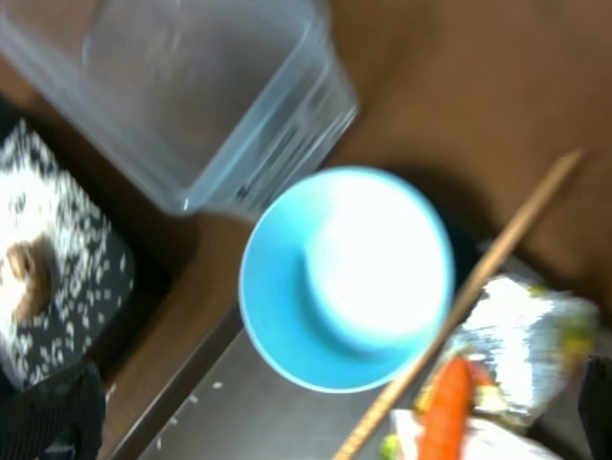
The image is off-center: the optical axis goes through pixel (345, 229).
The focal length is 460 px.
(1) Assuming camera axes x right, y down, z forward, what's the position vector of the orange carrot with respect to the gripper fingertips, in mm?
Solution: (53, 63, 148)
